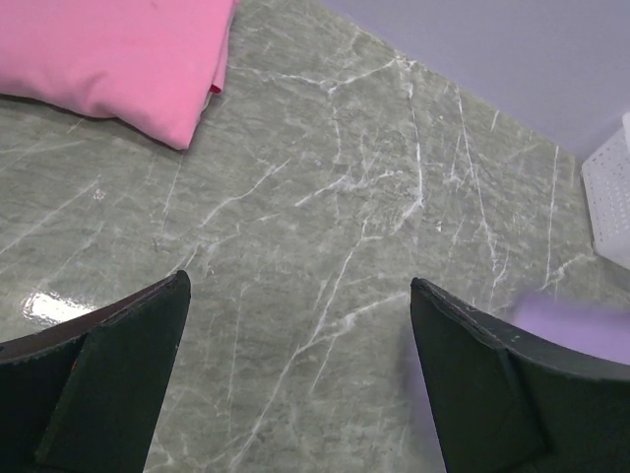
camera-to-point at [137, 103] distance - 32.8 centimetres
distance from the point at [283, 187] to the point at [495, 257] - 30.8 centimetres
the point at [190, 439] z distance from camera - 29.0 centimetres
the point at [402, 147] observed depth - 51.5 centimetres
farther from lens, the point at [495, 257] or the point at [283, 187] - The point at [495, 257]
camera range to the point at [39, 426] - 7.0 centimetres
